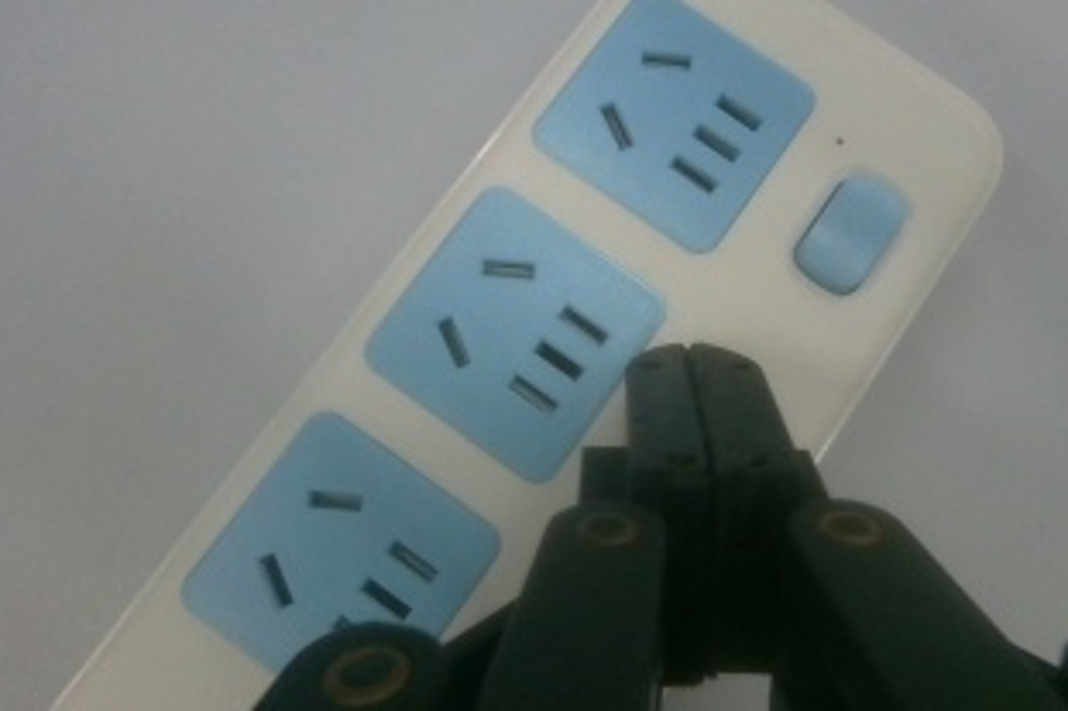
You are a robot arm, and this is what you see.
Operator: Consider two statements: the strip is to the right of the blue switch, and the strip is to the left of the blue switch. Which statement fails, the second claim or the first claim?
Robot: the first claim
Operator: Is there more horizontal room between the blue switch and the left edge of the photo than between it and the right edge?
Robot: yes
